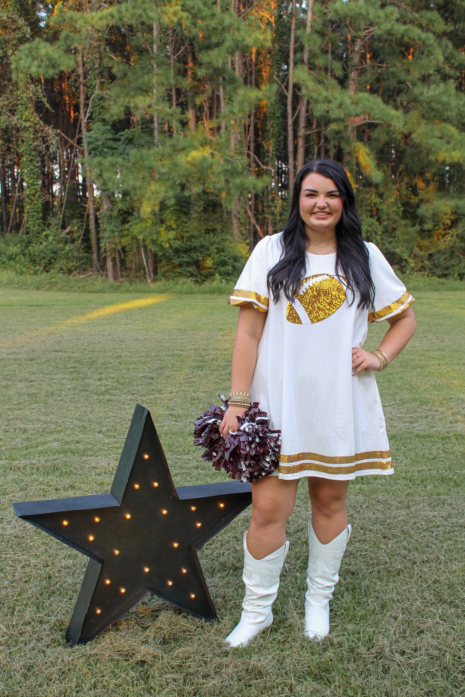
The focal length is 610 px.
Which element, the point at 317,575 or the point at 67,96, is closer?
the point at 317,575

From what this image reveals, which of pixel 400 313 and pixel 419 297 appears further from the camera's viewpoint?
pixel 419 297

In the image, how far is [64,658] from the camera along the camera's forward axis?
1682 mm

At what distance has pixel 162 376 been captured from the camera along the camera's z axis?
5.17m

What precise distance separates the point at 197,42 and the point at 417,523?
46.1 ft

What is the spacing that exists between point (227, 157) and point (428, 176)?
642 cm

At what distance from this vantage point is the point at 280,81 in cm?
1664

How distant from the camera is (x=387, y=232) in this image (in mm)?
16922

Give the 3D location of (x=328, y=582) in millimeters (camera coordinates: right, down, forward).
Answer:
(283, 693, 1803)

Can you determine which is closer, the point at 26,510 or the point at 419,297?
the point at 26,510

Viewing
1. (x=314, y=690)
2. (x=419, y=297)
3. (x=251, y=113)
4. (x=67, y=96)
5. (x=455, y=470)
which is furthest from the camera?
(x=67, y=96)

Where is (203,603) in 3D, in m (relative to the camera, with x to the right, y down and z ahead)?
(-0.09, 0.78, 1.86)

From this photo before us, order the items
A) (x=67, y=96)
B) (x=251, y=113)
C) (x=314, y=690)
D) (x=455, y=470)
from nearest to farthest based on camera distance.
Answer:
1. (x=314, y=690)
2. (x=455, y=470)
3. (x=251, y=113)
4. (x=67, y=96)

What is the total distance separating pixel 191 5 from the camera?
13156 millimetres

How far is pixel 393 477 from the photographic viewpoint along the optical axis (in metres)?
3.03

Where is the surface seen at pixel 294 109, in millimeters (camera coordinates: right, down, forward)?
(1827, -7073, 18000)

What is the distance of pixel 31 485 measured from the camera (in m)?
2.85

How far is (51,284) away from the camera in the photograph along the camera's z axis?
13.9 meters

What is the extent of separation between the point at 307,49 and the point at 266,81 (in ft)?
6.30

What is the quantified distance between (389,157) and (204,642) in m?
17.4

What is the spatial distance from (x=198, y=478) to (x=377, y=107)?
1261 cm

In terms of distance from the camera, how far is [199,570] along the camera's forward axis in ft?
6.09

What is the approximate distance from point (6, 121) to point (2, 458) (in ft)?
50.0
